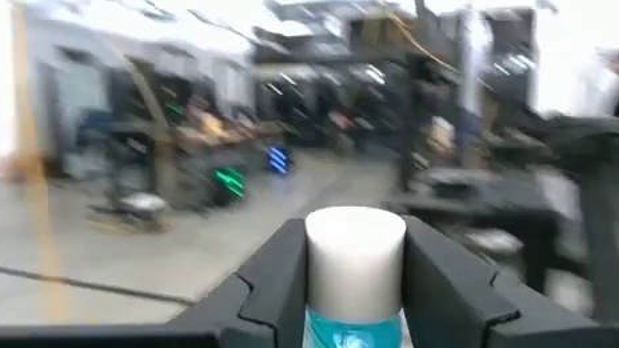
- Between the white cap at pixel 354,300 and point 294,103, how much farther out is the latter? Use a full sentence.
- The difference in camera distance, point 294,103 minus the white cap at pixel 354,300, is 19 ft.
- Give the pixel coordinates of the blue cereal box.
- There isn't a blue cereal box in this view.
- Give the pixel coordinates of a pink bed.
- No pink bed in view, so I can't say.
